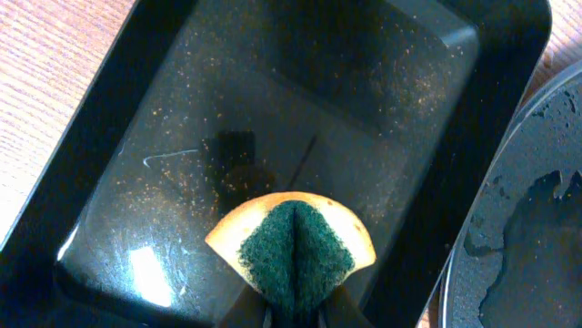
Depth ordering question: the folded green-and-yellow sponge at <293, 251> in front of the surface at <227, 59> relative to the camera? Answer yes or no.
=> Yes.
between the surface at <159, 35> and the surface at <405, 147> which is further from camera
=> The surface at <405, 147>.
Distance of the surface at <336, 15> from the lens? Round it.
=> 18 cm.
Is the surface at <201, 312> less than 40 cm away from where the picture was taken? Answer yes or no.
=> Yes.
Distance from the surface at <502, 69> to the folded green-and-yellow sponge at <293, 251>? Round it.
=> 18 cm.
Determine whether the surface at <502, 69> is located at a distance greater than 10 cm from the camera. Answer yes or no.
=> Yes.
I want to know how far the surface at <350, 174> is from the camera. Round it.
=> 18 cm.
